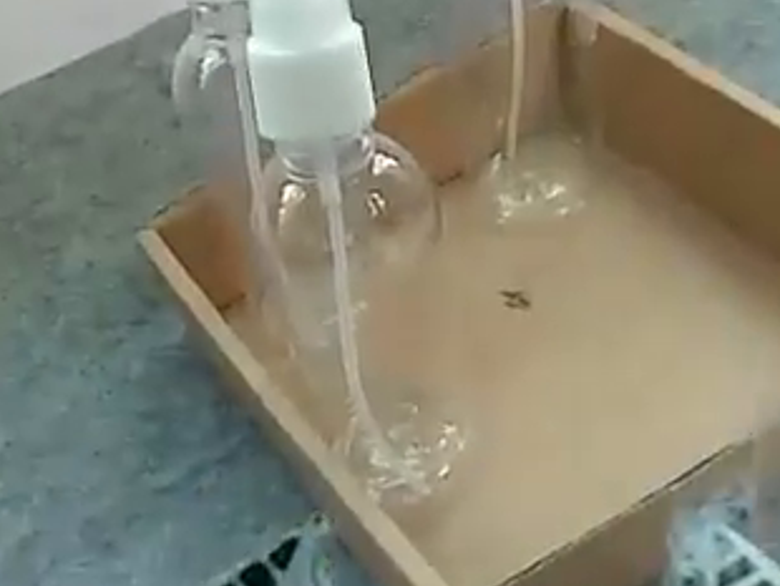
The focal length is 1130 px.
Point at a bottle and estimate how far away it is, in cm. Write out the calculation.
Position in the image: (351, 202)
Endpoints: (270, 211), (431, 184)
Size in the image = sqrt((431 - 270)**2 + (211 - 184)**2) = 163 px
Actual size ~ 3.4 cm
Depth = focal length * actual size / size in the image = 1130 * 3.4 / 163 = 23.6 cm
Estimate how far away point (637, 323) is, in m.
0.311
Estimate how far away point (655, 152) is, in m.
0.340
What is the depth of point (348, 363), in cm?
25.1
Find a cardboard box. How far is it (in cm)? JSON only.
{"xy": [738, 267], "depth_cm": 31.7}
